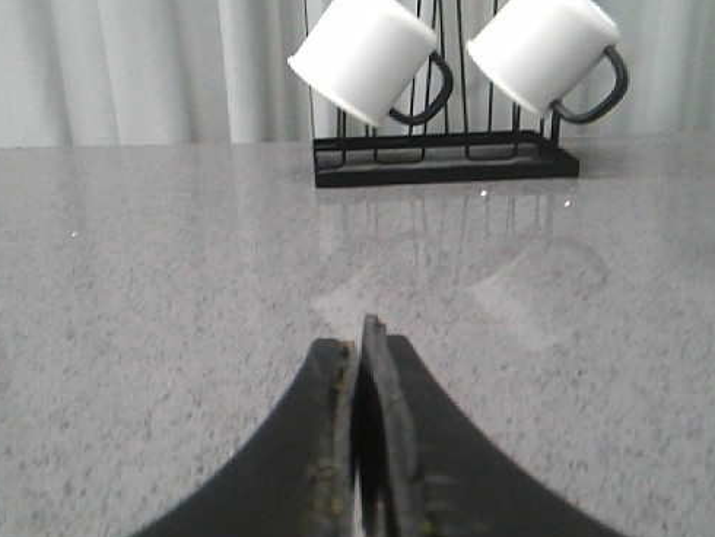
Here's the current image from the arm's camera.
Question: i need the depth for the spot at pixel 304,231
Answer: 51.3 cm

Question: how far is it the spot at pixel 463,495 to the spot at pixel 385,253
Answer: 39.6 cm

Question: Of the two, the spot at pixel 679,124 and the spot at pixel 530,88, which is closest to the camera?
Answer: the spot at pixel 530,88

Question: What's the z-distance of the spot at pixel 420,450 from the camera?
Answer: 8.3 cm

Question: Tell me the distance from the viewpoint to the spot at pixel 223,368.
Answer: 34.0 cm

